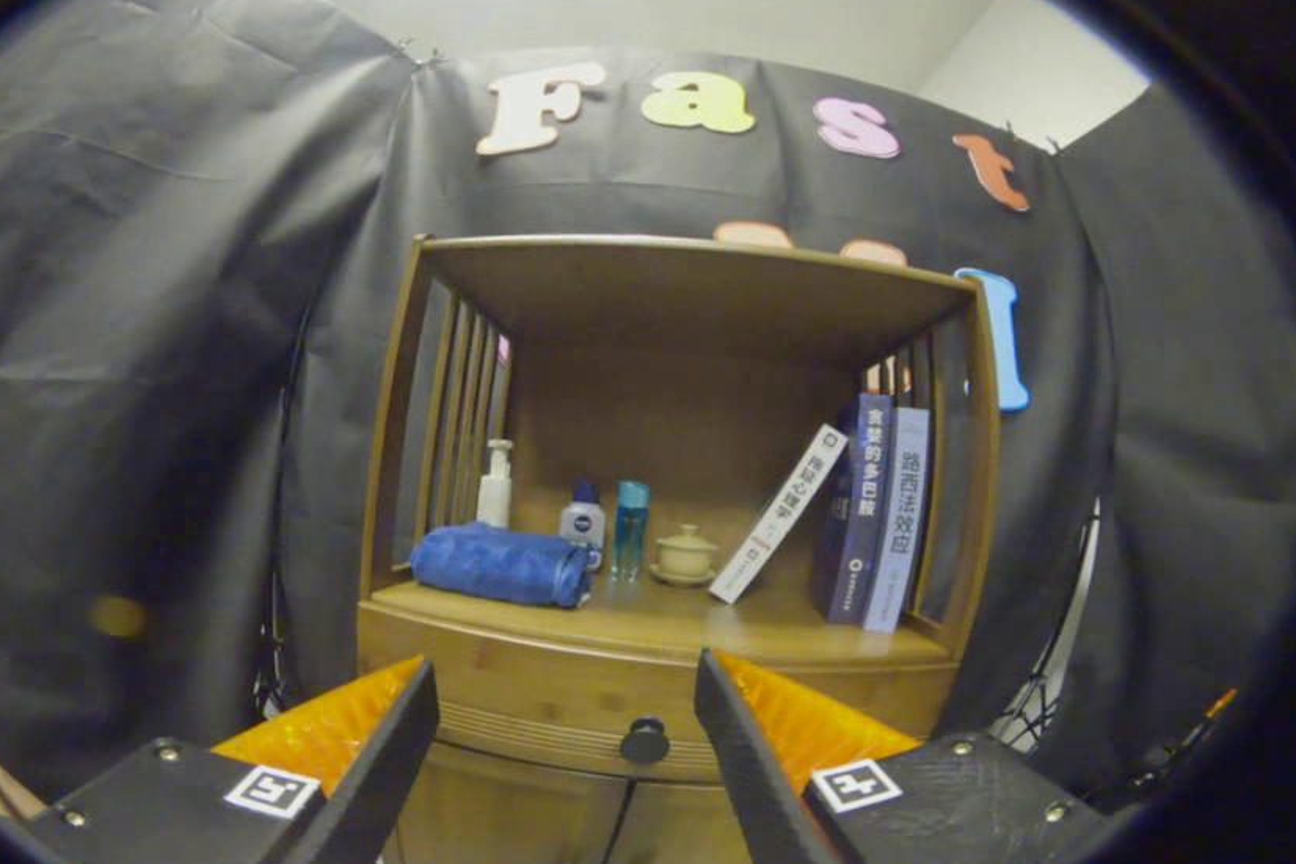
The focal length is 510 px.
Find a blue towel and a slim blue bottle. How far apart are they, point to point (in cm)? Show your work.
Blue towel: pixel (474, 559), depth ≈ 48.7 cm
Slim blue bottle: pixel (628, 546), depth ≈ 68.0 cm
Difference in the image plane ≈ 17.1 cm
Depth difference = 68.0 - 48.7 = 19.3 cm
Total distance = sqrt(difference in the image plane^2 + depth difference^2) = sqrt(17.1^2 + 19.3^2) = 25.8 cm
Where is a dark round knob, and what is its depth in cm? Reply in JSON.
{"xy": [642, 747], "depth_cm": 33.3}
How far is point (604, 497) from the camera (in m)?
0.78
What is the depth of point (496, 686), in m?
0.40
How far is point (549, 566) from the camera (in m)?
0.49
